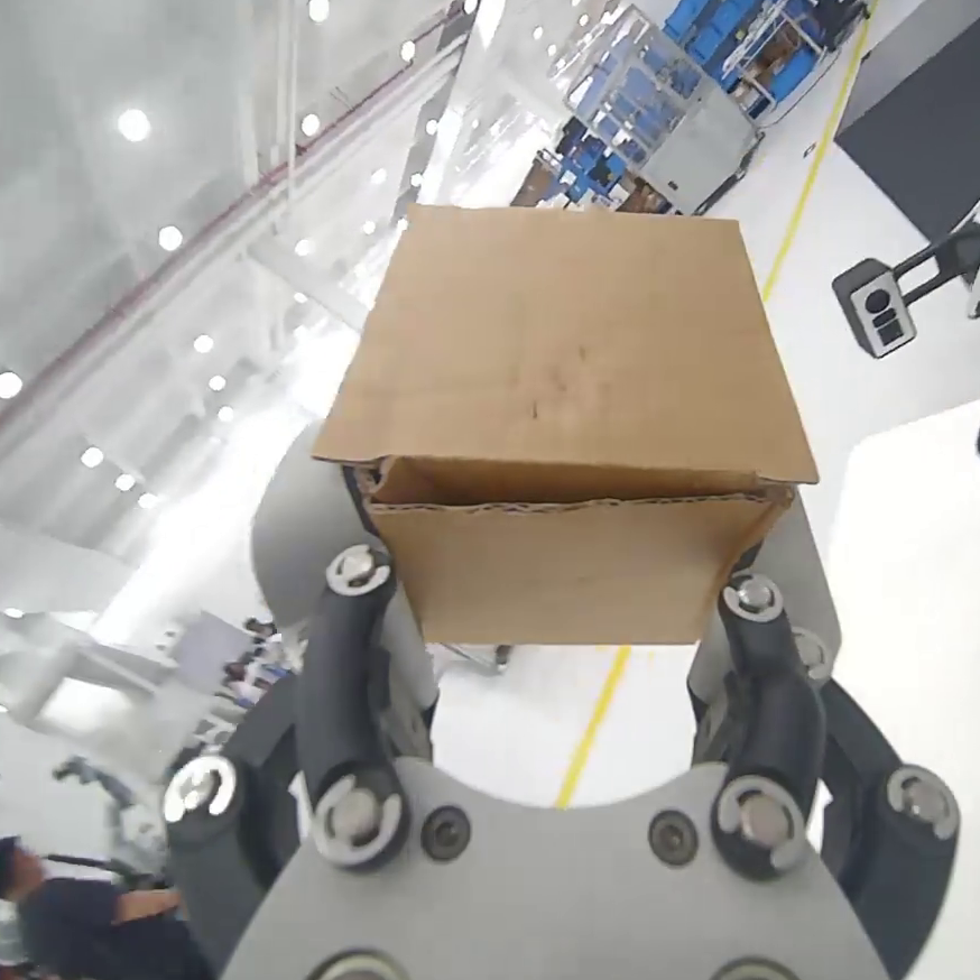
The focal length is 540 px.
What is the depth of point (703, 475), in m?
0.090
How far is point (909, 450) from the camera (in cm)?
70.5
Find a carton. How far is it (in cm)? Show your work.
Location: (566, 424)
Edges: (324, 423), (804, 429)
Apparent span = √((804 - 324)² + (429 - 423)²) = 480 px
Actual span ≈ 8.5 cm
Depth = focal length · actual span / apparent span = 540 · 8.5 / 480 = 9.6 cm
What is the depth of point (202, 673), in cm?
563.3
